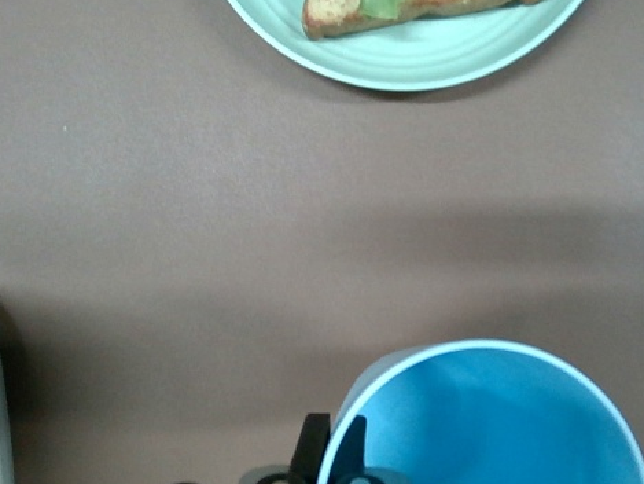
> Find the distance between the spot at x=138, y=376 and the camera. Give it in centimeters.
Roughly 29.8cm from the viewpoint.
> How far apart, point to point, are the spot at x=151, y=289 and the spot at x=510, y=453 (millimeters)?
Estimated: 198mm.
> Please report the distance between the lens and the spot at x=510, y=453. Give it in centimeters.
18.6cm, roughly.
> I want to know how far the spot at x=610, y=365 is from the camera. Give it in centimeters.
27.0cm, roughly.
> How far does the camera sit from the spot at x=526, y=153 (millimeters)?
265mm, roughly.
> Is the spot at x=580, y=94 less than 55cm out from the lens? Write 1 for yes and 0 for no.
1
